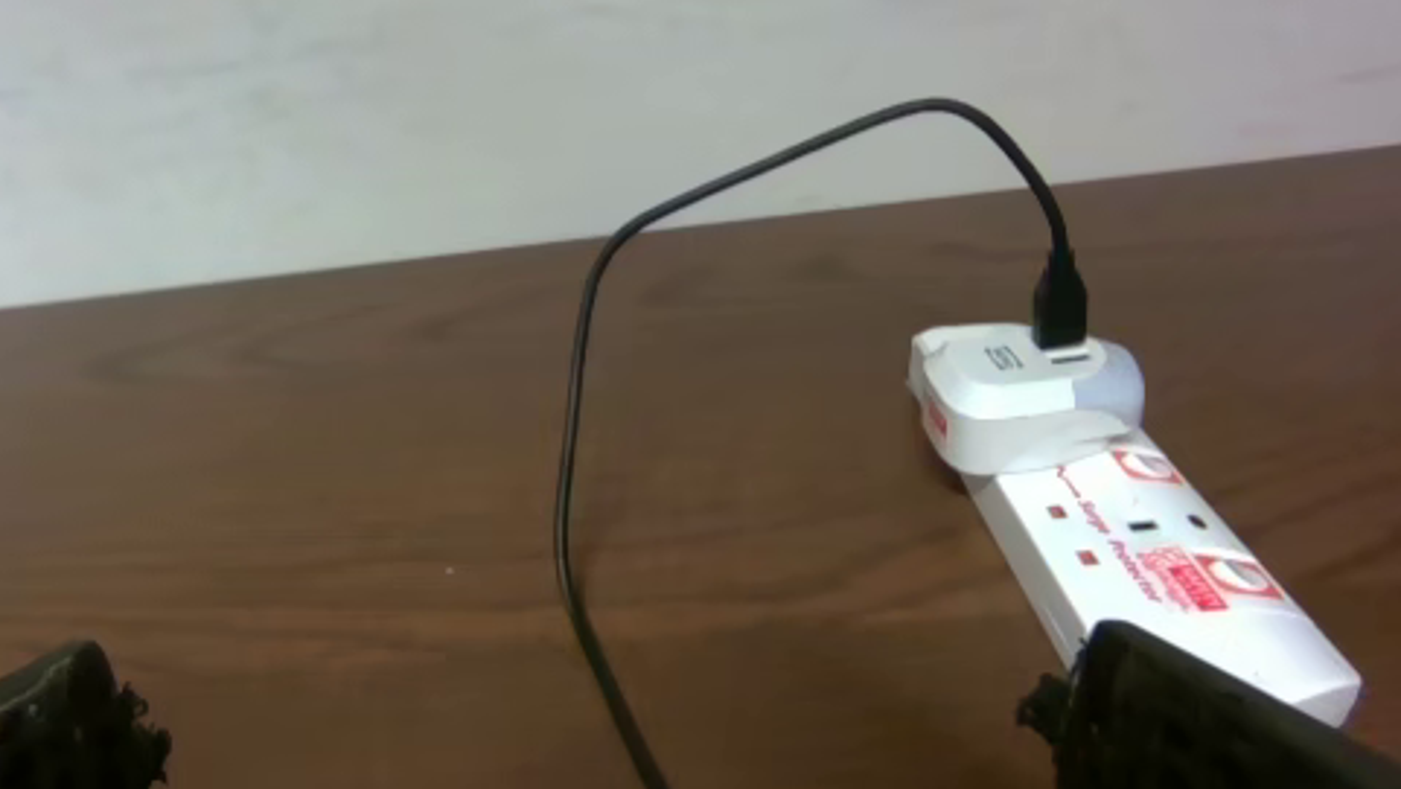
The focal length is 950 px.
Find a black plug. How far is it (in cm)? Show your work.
Position in the image: (1061, 301)
Edges: (1058, 248), (1058, 347)
Apparent size = 347 − 248 = 99 px
Actual size ≈ 3.5 cm
Distance from the camera = focal length × actual size ÷ apparent size = 950 × 3.5 ÷ 99 = 33.6 cm
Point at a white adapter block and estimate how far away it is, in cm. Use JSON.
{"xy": [1119, 545], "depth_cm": 29.6}
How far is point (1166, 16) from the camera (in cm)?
52.5
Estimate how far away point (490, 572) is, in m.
0.36
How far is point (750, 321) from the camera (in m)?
0.49
